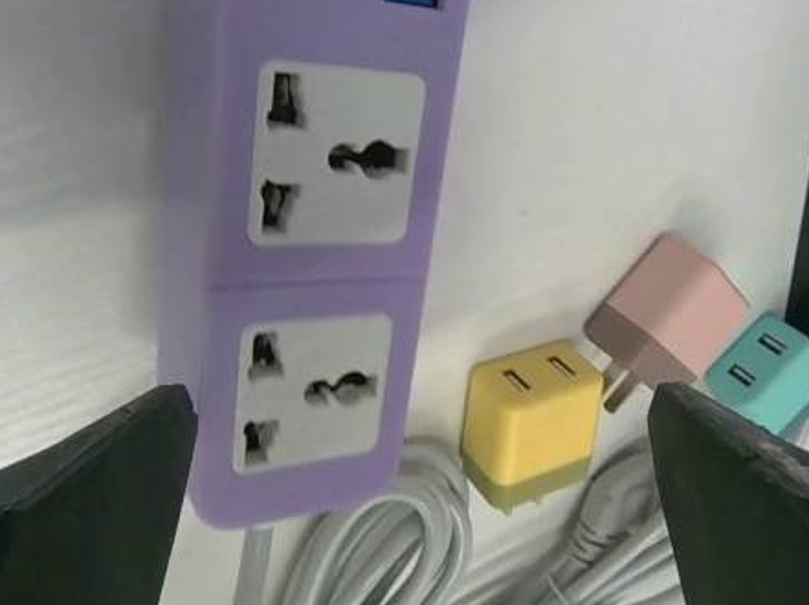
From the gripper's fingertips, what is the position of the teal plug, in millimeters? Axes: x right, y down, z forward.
(137, 13, 169)
